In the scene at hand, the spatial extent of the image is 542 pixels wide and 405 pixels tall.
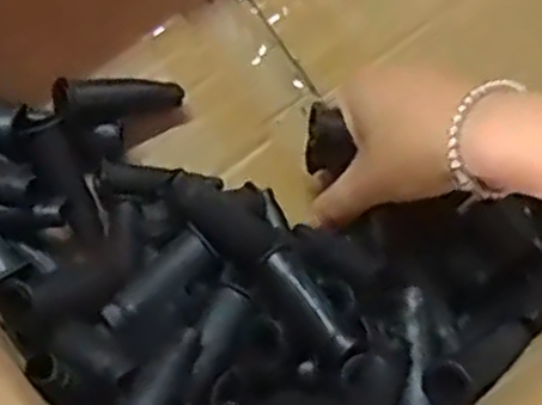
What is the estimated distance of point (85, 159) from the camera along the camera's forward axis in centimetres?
43.1

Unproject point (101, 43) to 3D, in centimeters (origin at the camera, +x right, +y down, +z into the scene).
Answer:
(-9.1, -8.5, 47.4)

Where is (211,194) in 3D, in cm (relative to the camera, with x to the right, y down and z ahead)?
(-2.8, -0.4, 41.5)

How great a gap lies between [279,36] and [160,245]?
140mm

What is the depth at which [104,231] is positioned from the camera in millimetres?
441

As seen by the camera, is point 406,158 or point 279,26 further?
point 279,26

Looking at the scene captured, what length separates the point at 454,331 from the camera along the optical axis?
409 mm

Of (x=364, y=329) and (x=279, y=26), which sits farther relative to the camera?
(x=279, y=26)

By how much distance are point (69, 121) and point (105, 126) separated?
2.0 cm

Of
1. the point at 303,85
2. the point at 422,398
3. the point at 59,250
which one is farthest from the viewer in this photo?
the point at 303,85

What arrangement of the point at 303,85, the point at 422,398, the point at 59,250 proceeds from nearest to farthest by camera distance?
the point at 422,398 < the point at 59,250 < the point at 303,85

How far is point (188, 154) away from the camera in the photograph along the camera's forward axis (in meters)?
0.477

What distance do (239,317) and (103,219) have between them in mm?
94

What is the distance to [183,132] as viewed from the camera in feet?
1.556

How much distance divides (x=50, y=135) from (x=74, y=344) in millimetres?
104

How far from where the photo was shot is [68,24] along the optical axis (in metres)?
0.475

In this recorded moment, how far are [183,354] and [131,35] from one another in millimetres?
190

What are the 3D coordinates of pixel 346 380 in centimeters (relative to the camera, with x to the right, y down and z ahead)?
(3.4, 8.2, 40.1)

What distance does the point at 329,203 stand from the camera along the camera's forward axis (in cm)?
44.0

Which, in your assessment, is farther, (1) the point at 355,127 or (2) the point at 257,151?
(2) the point at 257,151

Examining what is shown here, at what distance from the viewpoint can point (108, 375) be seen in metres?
0.372

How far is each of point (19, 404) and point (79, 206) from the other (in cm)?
16.1

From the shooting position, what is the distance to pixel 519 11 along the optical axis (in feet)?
1.799
